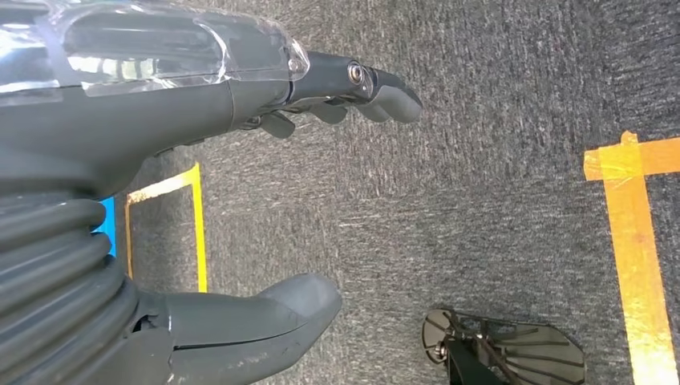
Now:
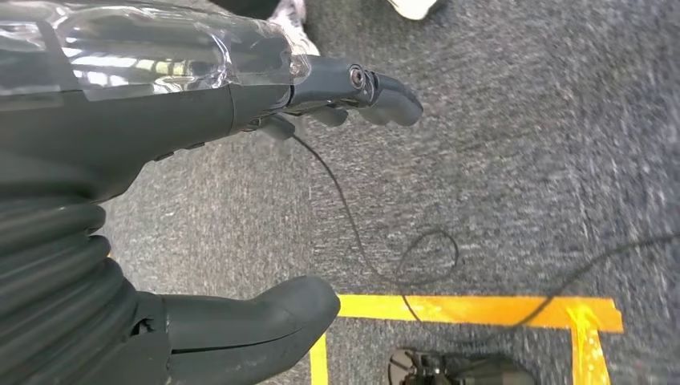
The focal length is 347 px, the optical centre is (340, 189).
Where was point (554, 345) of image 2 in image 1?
[606, 315]
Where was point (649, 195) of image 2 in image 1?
out of view
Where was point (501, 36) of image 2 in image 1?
out of view
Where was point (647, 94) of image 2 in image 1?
out of view
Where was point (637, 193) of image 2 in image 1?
out of view
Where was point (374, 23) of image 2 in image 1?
out of view
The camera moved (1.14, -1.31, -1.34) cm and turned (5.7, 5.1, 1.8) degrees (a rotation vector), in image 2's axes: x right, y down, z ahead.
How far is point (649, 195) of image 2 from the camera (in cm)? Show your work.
Match in image 1: out of view, so can't triangulate
Depth ≈ 33.1 cm
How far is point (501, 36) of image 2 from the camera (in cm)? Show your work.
Match in image 1: out of view, so can't triangulate
Depth ≈ 41.8 cm
